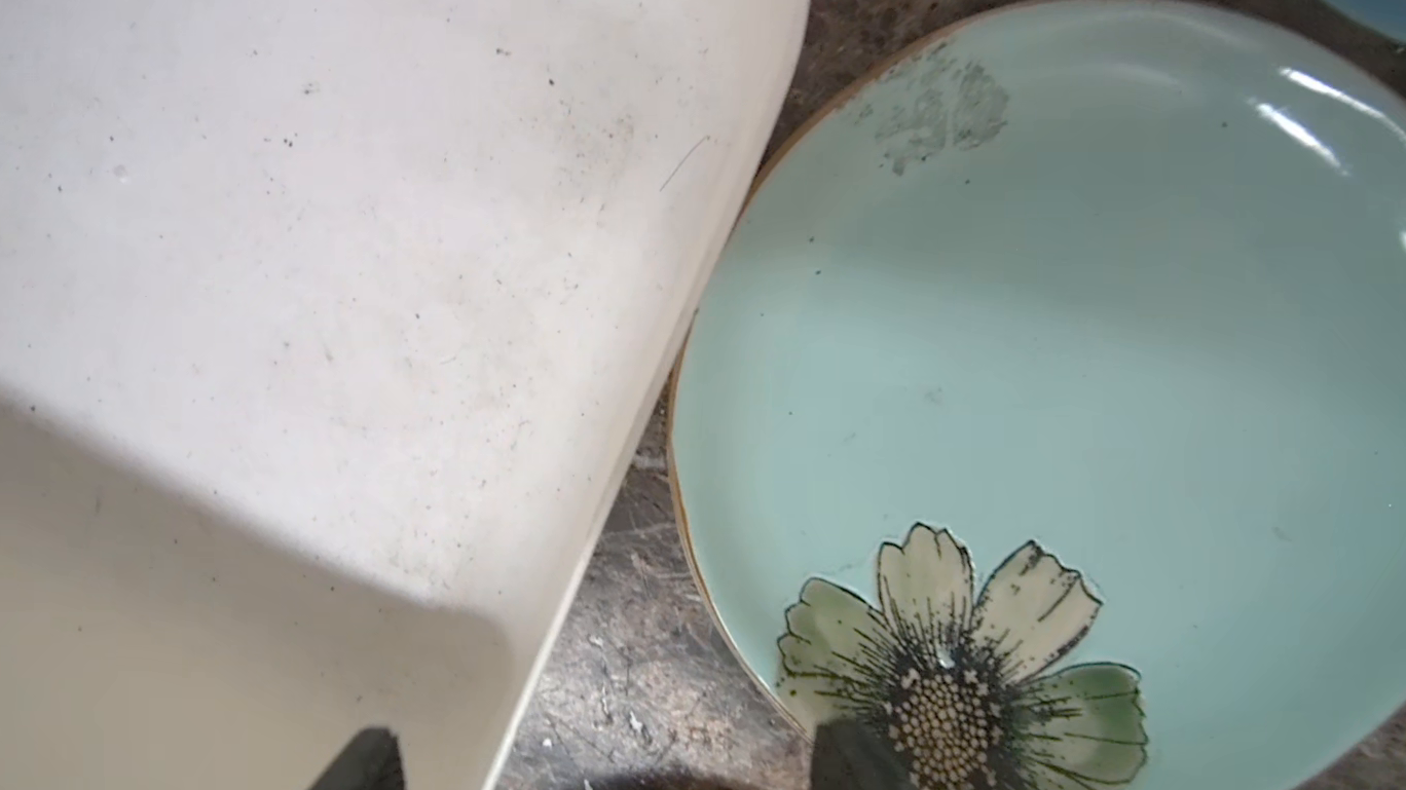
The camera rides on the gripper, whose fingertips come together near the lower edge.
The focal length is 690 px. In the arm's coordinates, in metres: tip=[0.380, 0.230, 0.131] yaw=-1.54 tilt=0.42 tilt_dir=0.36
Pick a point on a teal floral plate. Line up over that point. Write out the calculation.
Teal floral plate: at (1106, 392)
Where the gripper would land: (659, 518)
Error right in the image ~ 0.118 m
Error up in the image ~ 0.037 m
Image right, in the arm's axes = (cos(yaw), sin(yaw)) = (cos(-1.54), sin(-1.54)) = (0.031, -1.000)
Image up, in the arm's axes = (-sin(yaw), cos(yaw)) = (1.000, 0.031)
Move = error right * image right + error up * image up = 0.118 * (0.031, -1.000) + 0.037 * (1.000, 0.031) = (0.041, -0.117) m
New position = tip + move = (0.380, 0.230) + (0.041, -0.117) = (0.421, 0.113) m
Distance to move = sqrt(0.041**2 + (-0.117)**2) = 0.124 m
Lined up before the move (within 0.02 m)? 0.124 >= 0.02, so no
